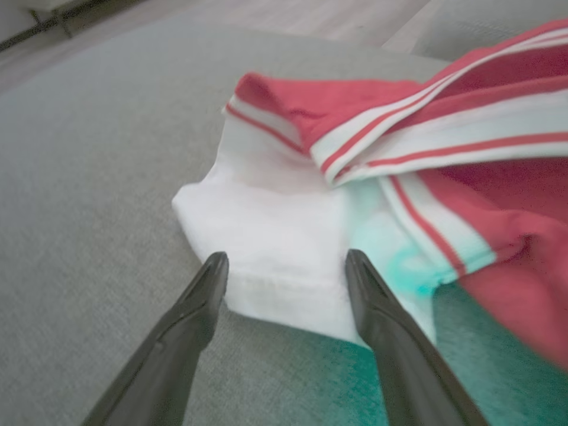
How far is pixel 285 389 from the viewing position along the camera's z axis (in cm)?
10.0

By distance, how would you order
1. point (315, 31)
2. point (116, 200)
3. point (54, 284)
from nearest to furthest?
point (54, 284) < point (116, 200) < point (315, 31)

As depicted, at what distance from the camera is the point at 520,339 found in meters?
0.10

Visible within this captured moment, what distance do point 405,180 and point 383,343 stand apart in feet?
0.24

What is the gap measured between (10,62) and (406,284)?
7.049 ft

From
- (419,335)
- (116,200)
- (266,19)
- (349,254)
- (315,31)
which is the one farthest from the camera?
(266,19)

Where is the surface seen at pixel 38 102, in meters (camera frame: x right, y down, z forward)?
(-0.247, -0.112, 0.293)

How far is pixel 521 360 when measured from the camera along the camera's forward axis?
96mm

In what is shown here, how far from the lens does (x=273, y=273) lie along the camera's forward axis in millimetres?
109

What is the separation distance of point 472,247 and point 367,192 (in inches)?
1.75

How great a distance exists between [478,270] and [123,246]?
0.16 m

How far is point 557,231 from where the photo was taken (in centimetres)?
9.3

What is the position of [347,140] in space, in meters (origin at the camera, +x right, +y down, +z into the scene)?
(0.026, -0.030, 0.124)

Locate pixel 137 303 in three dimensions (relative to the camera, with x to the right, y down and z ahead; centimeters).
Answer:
(-6.8, 4.2, 13.1)

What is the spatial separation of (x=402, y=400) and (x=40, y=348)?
0.16 m

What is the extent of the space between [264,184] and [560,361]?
131mm

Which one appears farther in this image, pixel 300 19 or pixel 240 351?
pixel 300 19

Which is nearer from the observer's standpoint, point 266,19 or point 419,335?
point 419,335

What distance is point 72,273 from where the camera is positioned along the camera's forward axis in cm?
14.8

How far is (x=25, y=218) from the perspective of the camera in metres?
0.18

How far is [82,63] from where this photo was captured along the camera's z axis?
0.36 meters

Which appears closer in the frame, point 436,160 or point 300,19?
point 436,160

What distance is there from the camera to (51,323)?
5.22 inches
